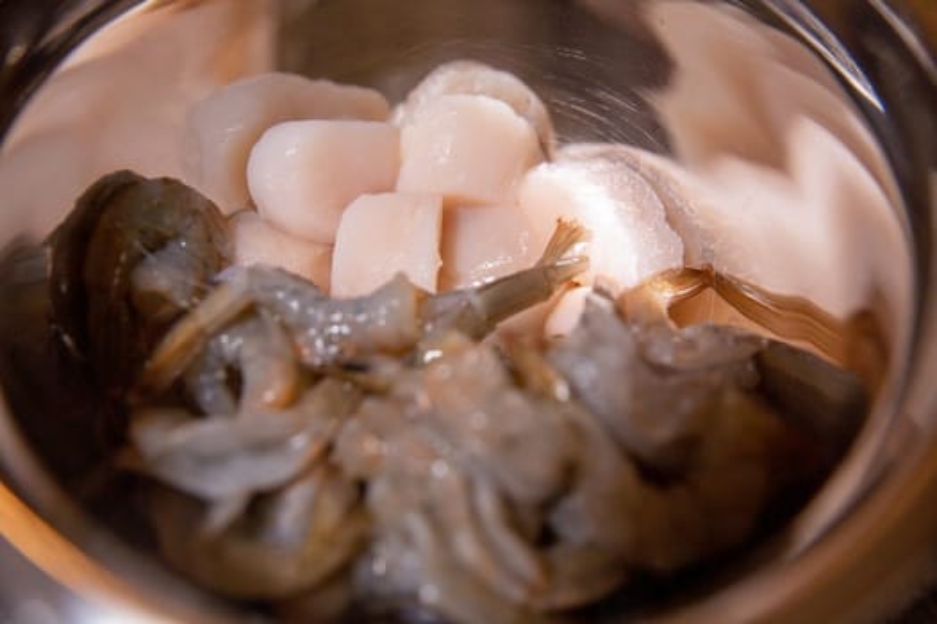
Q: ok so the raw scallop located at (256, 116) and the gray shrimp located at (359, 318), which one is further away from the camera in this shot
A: The raw scallop
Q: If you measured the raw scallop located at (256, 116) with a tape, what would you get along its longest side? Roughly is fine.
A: About 0.05 m
